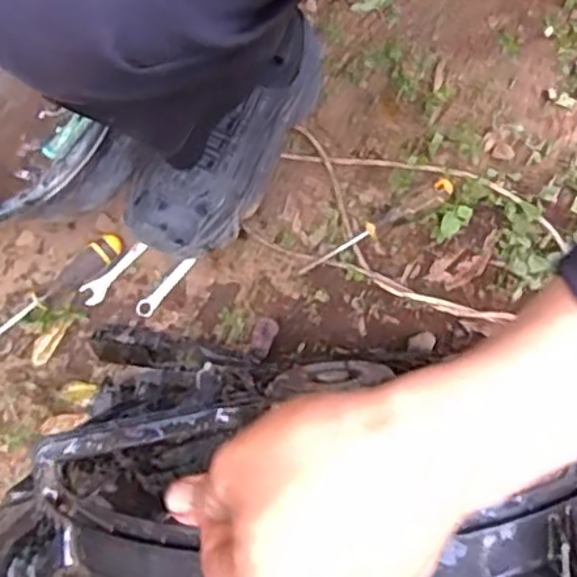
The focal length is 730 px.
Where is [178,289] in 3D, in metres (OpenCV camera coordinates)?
(-0.117, -0.001, 0.799)

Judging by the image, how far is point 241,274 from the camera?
79.1cm

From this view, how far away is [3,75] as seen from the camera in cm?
80.2

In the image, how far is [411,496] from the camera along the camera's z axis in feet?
0.818

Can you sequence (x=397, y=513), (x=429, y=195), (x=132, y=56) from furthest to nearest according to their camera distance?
(x=429, y=195) > (x=132, y=56) > (x=397, y=513)

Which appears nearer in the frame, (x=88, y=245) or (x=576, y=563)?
(x=576, y=563)

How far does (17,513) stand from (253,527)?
30.7 centimetres

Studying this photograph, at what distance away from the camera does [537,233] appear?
0.732 meters

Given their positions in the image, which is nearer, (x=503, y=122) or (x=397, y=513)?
(x=397, y=513)

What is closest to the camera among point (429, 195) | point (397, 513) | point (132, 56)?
point (397, 513)

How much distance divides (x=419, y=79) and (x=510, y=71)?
98 mm

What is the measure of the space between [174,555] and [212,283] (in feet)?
1.481

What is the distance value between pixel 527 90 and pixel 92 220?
0.490 m

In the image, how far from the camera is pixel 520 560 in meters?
0.357

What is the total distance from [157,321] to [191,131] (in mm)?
267

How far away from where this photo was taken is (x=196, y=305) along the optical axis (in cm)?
79.5

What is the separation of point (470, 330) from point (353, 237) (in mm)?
153

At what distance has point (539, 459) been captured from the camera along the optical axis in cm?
23.8

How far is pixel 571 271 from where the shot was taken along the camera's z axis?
0.230 metres

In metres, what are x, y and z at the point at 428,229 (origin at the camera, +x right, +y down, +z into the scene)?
(0.147, -0.063, 0.750)

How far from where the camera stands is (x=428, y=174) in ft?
2.452

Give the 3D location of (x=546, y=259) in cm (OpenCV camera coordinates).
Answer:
(26.3, -3.0, 72.5)

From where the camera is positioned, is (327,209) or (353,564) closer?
(353,564)
